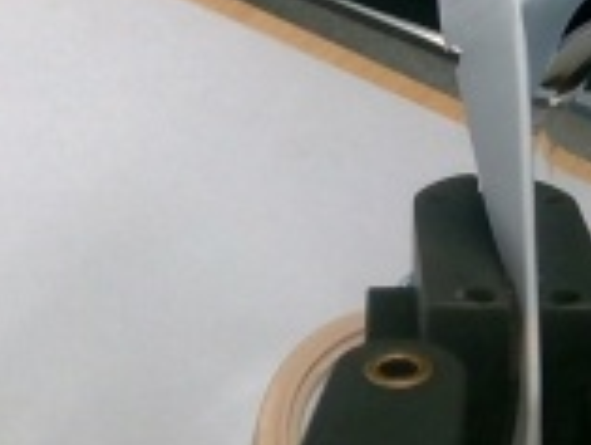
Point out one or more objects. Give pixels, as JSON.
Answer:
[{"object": "thin pouch", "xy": [502, 96]}]

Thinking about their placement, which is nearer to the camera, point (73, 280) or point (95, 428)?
point (95, 428)

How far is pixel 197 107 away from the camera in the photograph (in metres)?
0.39

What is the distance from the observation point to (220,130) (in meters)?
0.39

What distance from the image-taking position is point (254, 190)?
36.2 centimetres

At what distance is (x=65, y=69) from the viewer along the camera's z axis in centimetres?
40.1

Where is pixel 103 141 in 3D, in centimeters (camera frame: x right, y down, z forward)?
(-8.0, -3.4, 37.0)

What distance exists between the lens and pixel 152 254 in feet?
1.09

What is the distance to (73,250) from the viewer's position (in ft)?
1.08

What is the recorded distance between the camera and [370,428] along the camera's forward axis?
0.07 meters

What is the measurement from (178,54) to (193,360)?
0.587 ft

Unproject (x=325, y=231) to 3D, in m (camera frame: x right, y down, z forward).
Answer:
(0.014, 0.004, 0.351)

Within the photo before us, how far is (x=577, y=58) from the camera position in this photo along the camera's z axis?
17.7cm

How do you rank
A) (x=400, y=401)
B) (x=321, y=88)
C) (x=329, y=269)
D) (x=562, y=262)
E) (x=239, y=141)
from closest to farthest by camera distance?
1. (x=400, y=401)
2. (x=562, y=262)
3. (x=329, y=269)
4. (x=239, y=141)
5. (x=321, y=88)

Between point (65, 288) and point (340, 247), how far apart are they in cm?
10.7

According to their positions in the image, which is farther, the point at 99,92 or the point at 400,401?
the point at 99,92

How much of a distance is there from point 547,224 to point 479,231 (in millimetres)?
10

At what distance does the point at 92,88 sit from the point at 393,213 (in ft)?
0.49
